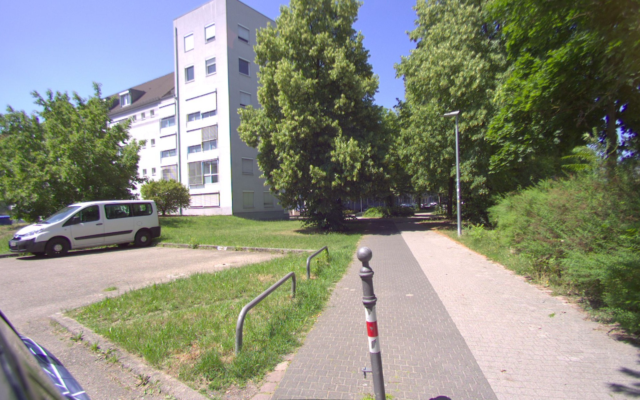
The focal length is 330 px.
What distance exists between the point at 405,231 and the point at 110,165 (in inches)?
658

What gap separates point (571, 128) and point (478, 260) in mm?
7346

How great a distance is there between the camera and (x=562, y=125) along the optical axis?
35.3 feet

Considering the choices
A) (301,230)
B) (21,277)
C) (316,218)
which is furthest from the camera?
(301,230)

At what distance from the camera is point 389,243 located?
1139 centimetres

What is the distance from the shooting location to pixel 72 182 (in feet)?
58.4

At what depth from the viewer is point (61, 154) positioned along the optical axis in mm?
18327

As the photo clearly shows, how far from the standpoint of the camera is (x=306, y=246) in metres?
10.7

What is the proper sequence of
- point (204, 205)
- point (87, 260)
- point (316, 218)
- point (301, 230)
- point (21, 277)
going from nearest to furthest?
point (21, 277) → point (87, 260) → point (316, 218) → point (301, 230) → point (204, 205)

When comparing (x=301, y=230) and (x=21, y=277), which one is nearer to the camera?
(x=21, y=277)

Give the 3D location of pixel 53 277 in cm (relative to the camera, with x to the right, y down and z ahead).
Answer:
(-582, 170, 741)

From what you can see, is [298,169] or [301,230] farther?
[301,230]

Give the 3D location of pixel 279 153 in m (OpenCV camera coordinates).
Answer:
(-1.72, -2.12, 16.04)

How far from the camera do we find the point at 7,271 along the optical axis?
28.4 ft

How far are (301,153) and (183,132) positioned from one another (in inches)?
862

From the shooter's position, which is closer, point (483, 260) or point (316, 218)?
point (483, 260)

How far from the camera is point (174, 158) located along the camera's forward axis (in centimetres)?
3414

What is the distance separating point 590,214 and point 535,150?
4.93 metres

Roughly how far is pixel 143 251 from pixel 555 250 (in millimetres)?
12605

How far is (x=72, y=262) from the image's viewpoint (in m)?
10.1

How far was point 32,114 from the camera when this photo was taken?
71.4 feet

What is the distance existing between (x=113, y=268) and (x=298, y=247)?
4.99m

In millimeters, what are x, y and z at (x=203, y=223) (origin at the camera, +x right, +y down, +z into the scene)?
(-7762, 1666, 23195)
